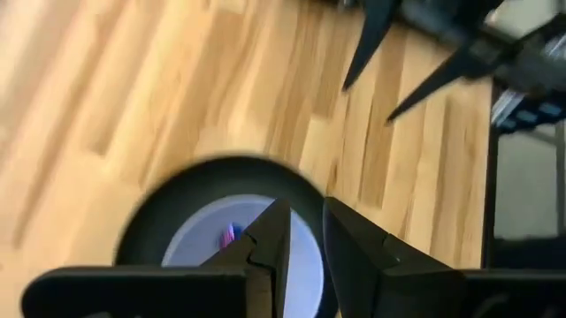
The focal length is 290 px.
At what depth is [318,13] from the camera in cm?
43.3

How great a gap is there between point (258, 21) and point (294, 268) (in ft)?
1.093

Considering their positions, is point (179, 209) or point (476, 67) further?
point (179, 209)

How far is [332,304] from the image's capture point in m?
0.346

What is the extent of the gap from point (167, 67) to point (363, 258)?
362mm

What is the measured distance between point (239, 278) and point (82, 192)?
0.349 m

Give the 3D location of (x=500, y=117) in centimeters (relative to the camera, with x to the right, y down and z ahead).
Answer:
(37.4, -7.5, 49.1)

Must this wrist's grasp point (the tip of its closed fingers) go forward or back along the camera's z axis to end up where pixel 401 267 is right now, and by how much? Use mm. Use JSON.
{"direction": "back", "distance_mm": 52}

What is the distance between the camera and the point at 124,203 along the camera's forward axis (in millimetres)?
319

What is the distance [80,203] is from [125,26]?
0.720ft

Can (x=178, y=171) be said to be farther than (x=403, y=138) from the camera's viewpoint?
No

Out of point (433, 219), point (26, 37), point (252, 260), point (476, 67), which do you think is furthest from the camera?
point (433, 219)

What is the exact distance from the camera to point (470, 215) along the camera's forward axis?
1.455 feet

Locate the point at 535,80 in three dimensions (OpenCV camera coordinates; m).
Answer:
(0.197, -0.063, 0.223)

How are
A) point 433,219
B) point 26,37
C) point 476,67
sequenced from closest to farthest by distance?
1. point 476,67
2. point 26,37
3. point 433,219

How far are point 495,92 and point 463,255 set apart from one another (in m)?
0.299

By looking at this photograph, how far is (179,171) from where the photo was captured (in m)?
0.337

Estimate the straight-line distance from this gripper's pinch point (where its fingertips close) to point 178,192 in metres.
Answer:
0.260

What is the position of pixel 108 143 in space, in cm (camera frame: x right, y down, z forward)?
(-20.1, -2.0, 32.3)

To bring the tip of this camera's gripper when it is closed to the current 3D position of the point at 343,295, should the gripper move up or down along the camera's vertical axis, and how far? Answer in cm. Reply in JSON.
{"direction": "down", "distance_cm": 1.8}

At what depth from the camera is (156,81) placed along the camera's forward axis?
0.348 metres

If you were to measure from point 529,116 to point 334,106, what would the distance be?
49.7 centimetres

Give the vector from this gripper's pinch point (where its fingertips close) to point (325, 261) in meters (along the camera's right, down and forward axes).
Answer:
(0.039, 0.105, 0.243)

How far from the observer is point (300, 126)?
0.389m

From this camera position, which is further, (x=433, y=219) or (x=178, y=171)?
(x=433, y=219)

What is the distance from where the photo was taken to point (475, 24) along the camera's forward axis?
0.221 metres

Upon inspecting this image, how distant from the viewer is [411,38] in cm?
47.6
